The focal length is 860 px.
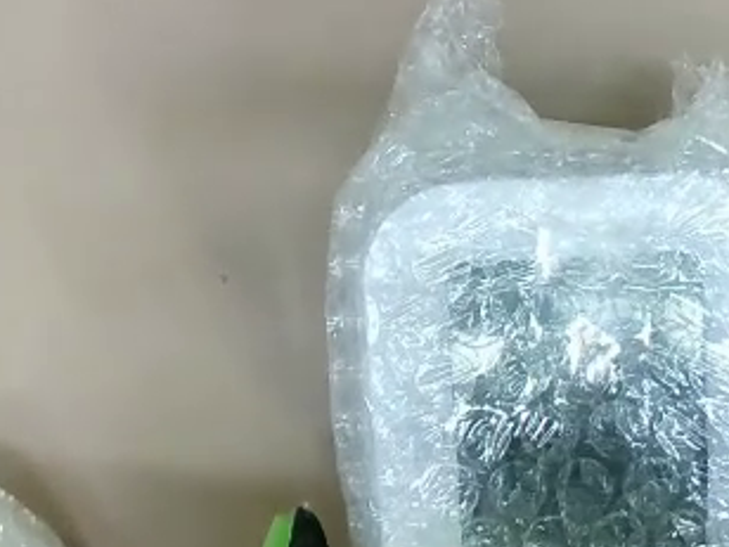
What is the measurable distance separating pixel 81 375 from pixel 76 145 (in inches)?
2.13

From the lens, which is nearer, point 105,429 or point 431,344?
point 431,344

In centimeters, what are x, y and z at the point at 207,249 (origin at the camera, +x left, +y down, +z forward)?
(3.6, -0.5, 19.2)

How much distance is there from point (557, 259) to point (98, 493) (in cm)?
13.3

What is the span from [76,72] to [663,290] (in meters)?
0.144

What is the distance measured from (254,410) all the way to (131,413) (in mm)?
31

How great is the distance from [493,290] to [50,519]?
139 millimetres

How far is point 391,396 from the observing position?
5.33 inches

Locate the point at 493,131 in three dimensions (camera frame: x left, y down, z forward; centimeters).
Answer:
(-2.0, -2.2, 13.1)

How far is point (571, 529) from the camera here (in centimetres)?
13.1

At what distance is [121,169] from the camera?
0.638 ft

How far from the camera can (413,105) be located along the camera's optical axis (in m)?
0.136

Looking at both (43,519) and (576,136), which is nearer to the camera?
(576,136)

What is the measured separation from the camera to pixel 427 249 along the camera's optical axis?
0.132 meters

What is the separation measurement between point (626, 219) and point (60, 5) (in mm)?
146

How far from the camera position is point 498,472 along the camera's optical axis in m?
0.133

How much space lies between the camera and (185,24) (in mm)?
190

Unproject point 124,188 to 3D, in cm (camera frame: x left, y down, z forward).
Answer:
(5.7, -1.9, 19.5)

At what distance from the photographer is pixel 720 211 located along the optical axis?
12.3 centimetres

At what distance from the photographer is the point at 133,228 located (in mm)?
195

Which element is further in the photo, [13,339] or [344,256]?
[13,339]
